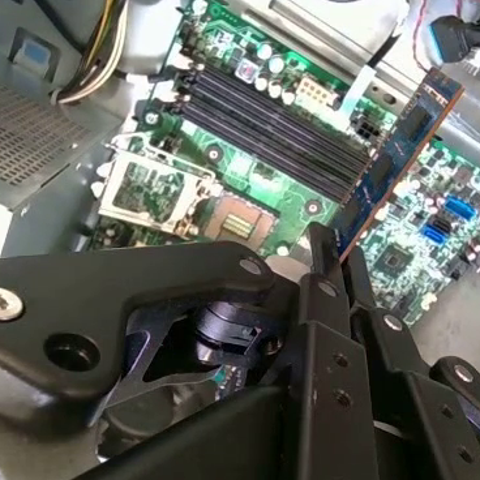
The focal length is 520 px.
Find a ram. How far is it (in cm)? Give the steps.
Position in the image: (398, 153)
Edges: (339, 241), (447, 79)
Span in pixels = √((447 − 339)² + (241 − 79)²) = 195 px
Actual span ≈ 5.4 cm
Depth = focal length × actual span / span in pixels = 520 × 5.4 / 195 = 14.4 cm
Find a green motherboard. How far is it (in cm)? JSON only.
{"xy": [427, 244], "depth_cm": 37.1}
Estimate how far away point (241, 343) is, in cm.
11.0
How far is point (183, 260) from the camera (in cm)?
10.3
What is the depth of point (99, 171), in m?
0.312
